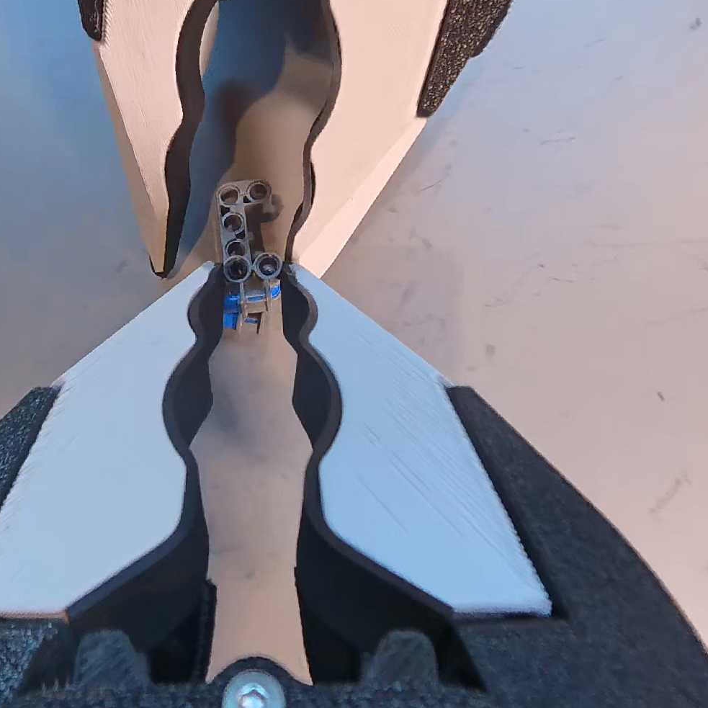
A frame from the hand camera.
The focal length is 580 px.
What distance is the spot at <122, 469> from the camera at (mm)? ~76 mm
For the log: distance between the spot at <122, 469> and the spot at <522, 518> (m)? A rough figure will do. ~0.05 m
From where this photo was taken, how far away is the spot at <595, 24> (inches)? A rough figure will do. ~8 in
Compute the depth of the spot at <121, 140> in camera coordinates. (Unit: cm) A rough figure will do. ~14 cm
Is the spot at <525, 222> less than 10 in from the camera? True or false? true
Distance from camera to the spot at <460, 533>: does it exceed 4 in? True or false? false
